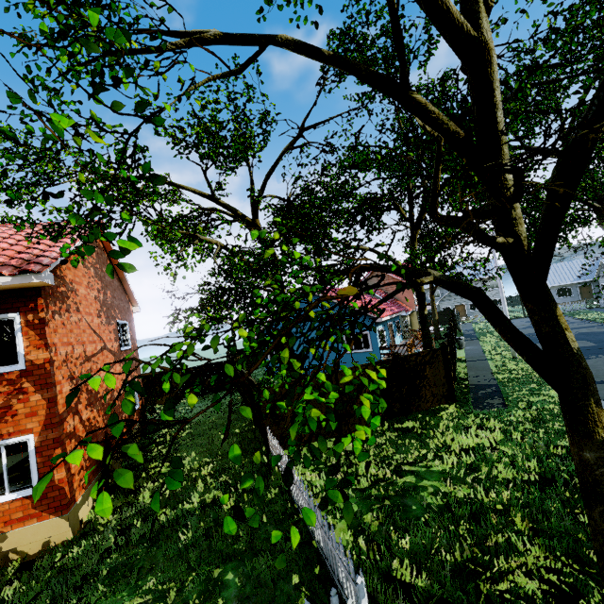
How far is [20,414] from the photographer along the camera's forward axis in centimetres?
738

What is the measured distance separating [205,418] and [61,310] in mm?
9980

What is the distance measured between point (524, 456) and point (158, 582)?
29.5 ft

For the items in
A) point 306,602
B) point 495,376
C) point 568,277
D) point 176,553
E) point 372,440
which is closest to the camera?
point 372,440

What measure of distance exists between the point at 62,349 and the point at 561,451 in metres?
14.2

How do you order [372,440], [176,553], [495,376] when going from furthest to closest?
[495,376]
[176,553]
[372,440]

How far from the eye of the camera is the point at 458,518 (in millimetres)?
6277

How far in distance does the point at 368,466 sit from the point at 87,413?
10.4 metres

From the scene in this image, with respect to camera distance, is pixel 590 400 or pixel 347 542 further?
pixel 347 542

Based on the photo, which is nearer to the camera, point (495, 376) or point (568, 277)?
point (495, 376)

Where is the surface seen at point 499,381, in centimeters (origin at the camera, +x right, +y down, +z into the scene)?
(988, 398, 1509)

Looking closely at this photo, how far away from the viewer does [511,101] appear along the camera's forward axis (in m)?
7.57

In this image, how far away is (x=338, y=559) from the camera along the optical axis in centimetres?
487

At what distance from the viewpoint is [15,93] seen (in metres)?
1.57

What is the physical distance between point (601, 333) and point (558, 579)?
25993mm

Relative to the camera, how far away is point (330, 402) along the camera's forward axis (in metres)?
2.86

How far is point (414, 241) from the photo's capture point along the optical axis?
17.1 m

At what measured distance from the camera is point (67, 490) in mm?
7605

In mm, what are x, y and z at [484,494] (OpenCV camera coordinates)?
(4129, 4364, 6828)

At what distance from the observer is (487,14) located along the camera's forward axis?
4305 millimetres

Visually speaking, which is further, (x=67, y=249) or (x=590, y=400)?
(x=67, y=249)

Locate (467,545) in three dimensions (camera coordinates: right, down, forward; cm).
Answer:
(311, 457, 568)

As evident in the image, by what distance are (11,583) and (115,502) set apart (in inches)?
97.5
